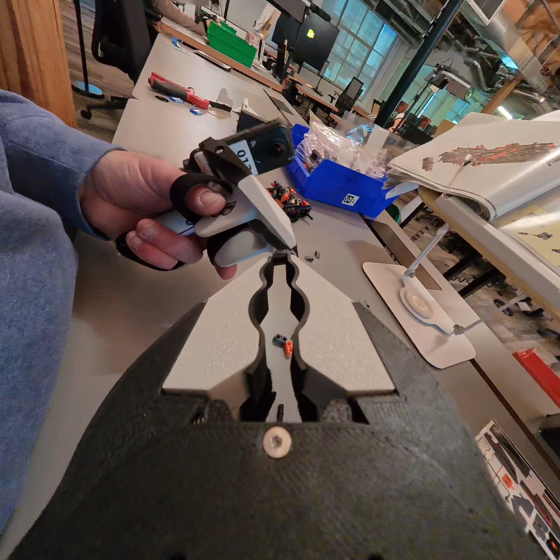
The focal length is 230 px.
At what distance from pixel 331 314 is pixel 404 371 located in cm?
3.0

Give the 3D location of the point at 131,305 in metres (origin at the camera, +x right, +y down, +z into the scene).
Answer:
(-0.147, 0.025, 0.232)

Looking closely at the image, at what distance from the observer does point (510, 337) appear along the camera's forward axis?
7.852ft

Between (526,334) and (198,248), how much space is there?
377.1cm

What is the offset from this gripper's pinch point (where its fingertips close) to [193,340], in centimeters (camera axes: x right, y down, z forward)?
(-2.9, 3.5, -7.5)

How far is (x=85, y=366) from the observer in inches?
7.30

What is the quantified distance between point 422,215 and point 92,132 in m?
4.473

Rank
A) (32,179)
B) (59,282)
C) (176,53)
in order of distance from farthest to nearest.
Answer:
1. (176,53)
2. (32,179)
3. (59,282)

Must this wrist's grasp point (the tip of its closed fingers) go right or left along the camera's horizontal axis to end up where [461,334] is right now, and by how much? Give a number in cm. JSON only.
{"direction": "right", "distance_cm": 35.3}

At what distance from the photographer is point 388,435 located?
51mm

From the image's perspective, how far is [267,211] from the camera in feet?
0.524

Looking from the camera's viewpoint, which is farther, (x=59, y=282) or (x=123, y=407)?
(x=59, y=282)

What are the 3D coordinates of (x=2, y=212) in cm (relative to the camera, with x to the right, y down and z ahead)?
(-14.7, -3.6, 12.4)

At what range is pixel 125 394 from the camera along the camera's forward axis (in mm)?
62

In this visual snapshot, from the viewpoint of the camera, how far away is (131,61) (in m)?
0.766

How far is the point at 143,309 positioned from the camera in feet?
0.770

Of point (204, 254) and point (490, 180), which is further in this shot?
point (490, 180)

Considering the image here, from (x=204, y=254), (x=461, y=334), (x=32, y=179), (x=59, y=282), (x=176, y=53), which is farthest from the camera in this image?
(x=176, y=53)

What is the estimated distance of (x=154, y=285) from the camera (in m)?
0.257

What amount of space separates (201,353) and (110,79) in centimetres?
360.1

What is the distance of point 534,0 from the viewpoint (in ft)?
13.042

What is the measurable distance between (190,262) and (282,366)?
146 mm

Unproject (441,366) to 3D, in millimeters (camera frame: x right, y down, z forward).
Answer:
(252, 135, 366)

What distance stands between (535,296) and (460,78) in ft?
7.980

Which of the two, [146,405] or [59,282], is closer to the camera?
[146,405]

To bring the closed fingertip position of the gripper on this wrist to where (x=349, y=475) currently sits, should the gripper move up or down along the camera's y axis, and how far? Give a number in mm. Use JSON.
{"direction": "down", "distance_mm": 52}

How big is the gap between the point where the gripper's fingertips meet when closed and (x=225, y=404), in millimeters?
105
